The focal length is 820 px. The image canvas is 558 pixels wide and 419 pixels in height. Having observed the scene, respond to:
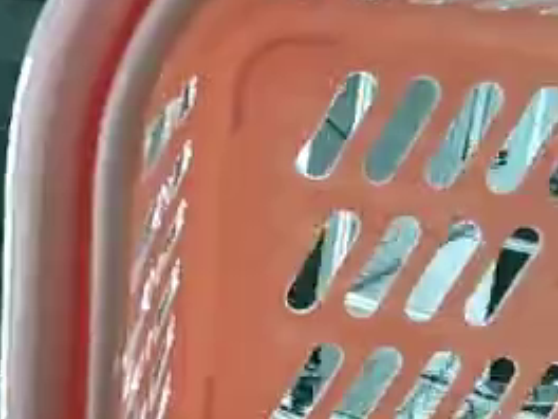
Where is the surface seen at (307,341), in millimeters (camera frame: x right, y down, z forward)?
(8, 41, 260)

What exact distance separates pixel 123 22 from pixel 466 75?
0.171 m

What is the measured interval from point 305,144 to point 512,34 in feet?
0.223

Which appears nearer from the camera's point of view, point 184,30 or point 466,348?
point 184,30

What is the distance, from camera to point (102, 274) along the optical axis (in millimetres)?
101

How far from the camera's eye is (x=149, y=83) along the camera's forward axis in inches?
3.85

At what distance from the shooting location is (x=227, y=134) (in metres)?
0.242

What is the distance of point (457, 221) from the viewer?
25.6 centimetres

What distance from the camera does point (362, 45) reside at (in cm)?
24.3

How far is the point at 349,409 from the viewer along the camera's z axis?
0.274 metres

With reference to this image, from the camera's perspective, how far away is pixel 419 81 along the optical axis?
24.6cm

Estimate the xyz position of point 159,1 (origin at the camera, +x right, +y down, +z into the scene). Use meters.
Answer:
(-0.014, -0.025, 0.095)

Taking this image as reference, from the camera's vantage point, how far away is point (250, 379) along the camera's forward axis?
26.0cm

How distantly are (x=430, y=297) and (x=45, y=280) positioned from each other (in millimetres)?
185

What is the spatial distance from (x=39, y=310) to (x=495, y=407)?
0.675 ft

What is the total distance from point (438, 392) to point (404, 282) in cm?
4.1

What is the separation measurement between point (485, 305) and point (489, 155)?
53 mm

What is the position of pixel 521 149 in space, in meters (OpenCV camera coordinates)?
(0.081, -0.021, 0.291)

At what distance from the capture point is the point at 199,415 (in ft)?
0.843
